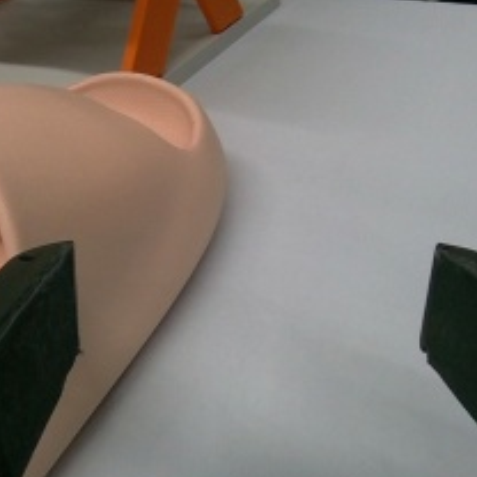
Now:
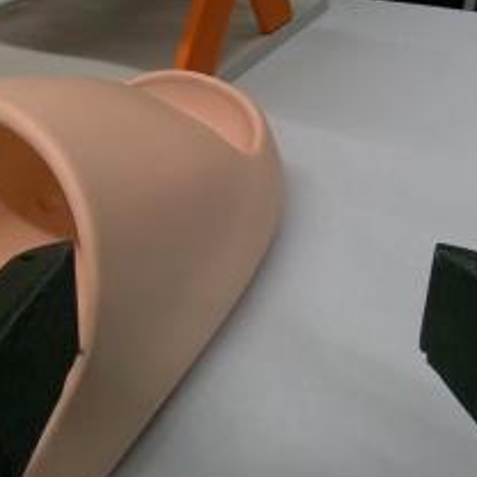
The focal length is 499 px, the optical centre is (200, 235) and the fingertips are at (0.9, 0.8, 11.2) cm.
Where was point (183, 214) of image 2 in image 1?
[114, 211]
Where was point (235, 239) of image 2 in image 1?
[172, 232]
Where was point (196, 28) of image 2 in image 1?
[141, 30]
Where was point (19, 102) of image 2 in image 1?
out of view
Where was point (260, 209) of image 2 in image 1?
[198, 202]
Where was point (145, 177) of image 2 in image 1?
[71, 178]
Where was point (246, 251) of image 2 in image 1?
[186, 243]
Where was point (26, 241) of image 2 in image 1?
out of view
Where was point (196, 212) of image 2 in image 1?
[128, 208]
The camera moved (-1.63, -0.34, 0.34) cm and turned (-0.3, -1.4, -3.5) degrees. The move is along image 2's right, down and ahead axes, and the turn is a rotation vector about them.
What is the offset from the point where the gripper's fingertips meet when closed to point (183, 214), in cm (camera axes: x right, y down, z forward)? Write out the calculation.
Same point in image 1: (114, 211)
Lens distortion: small
Without the rotation = (114, 211) rotated by (0.3, 1.4, 3.5) degrees = (128, 204)
Disparity in x = 128 - 183 = -55 px
Pixels from centre = 128 - 200 = -72 px
Depth = (focal length * move right - pixels from centre * move ahead) / disparity = (499 * (-1.63) - (-72) * 0.34) / (-55) = (-813.37 - (-24.48)) / (-55) = -788.89 / (-55) = 14.3 cm
Right of the camera = (x - centre x) * depth / focal length = (183 - 200) * 14.3 / 499 = -0.5 cm
Down from the camera = (y - centre y) * depth / focal length = (214 - 235) * 14.3 / 499 = -0.6 cm
Offset = (right, down, depth) - fingertips = (-0.5, -0.6, 14.3) - (0.9, 0.8, 11.2) = (-1.4, -1.4, 3.1) cm
Between the fingers? no
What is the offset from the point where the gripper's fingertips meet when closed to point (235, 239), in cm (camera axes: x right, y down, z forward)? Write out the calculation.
Same point in image 1: (172, 232)
Lens distortion: small
Without the rotation = (172, 232) rotated by (0.3, 1.4, 3.5) degrees = (185, 228)
Disparity in x = 185 - 235 = -50 px
Pixels from centre = 185 - 200 = -15 px
Depth = (focal length * move right - pixels from centre * move ahead) / disparity = (499 * (-1.63) - (-15) * 0.34) / (-50) = (-813.37 - (-5.1)) / (-50) = -808.27 / (-50) = 16.2 cm
Right of the camera = (x - centre x) * depth / focal length = (235 - 200) * 16.2 / 499 = 1.1 cm
Down from the camera = (y - centre y) * depth / focal length = (239 - 235) * 16.2 / 499 = 0.1 cm
Offset = (right, down, depth) - fingertips = (1.1, 0.1, 16.2) - (0.9, 0.8, 11.2) = (0.2, -0.7, 5.0) cm
Between the fingers? no
